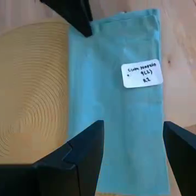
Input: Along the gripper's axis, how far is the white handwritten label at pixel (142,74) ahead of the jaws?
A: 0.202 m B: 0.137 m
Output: B
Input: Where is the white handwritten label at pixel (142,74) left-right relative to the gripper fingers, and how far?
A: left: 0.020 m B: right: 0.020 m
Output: B
